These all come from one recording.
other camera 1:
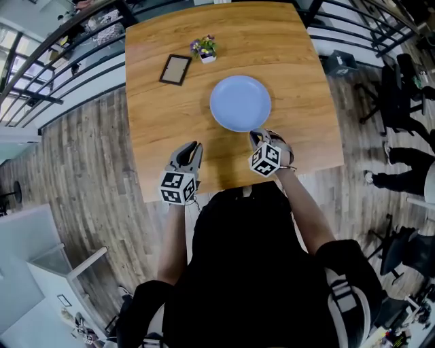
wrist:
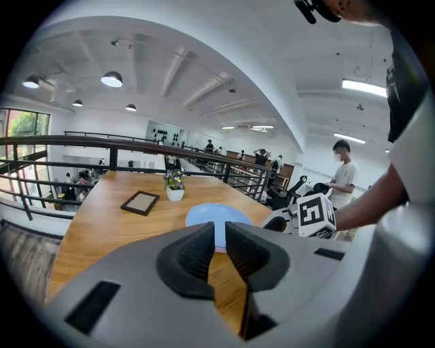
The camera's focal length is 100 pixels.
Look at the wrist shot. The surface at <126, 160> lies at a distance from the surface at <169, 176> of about 5.45 meters.
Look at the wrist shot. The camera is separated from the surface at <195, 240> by 0.07 meters.
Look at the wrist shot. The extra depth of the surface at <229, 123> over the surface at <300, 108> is 3.33 meters.
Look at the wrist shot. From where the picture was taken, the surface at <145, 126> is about 4.64 meters away.
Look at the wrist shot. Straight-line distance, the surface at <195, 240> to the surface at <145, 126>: 6.58 meters.
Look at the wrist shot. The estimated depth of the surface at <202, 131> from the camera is 5.88 meters.
